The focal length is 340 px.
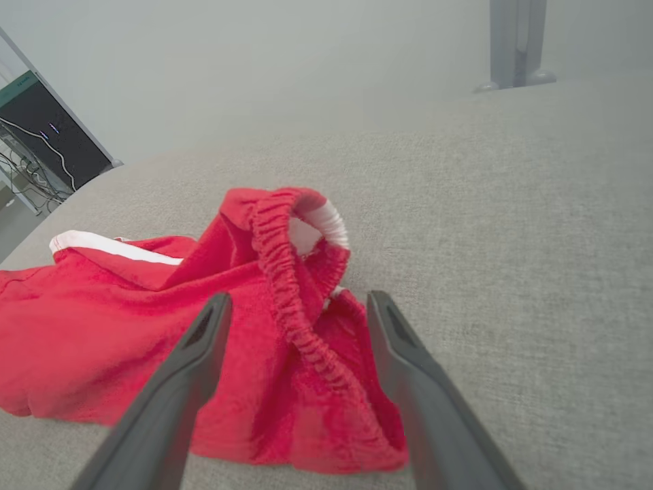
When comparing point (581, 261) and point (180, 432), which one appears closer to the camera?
point (180, 432)

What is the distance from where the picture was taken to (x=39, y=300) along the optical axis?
0.698ft

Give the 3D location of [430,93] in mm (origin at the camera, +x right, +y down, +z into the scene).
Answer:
(167, -244, 578)

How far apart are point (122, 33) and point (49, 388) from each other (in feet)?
2.406

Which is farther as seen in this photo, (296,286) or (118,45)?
(118,45)

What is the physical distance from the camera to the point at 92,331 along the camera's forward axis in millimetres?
175

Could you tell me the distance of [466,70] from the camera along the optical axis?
542 mm

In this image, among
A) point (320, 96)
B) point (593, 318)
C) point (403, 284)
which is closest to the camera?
point (593, 318)

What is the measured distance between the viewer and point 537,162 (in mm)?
209

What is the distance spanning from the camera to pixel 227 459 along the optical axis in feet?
0.415

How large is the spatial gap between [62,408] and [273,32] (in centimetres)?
61.2

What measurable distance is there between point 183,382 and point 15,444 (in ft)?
0.788

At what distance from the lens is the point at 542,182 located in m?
0.196

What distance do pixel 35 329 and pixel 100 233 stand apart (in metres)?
0.215

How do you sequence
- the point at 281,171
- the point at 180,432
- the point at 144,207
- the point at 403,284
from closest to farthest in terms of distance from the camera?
the point at 180,432 → the point at 403,284 → the point at 281,171 → the point at 144,207

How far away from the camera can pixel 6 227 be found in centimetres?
147.2

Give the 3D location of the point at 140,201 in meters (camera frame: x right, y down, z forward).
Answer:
(-0.231, -0.054, 0.400)

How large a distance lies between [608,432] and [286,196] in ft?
0.440

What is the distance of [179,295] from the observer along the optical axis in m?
0.167

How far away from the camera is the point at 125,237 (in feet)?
1.105

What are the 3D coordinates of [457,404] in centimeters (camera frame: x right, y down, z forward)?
(2.7, 3.3, 6.8)

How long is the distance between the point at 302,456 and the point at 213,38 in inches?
27.44
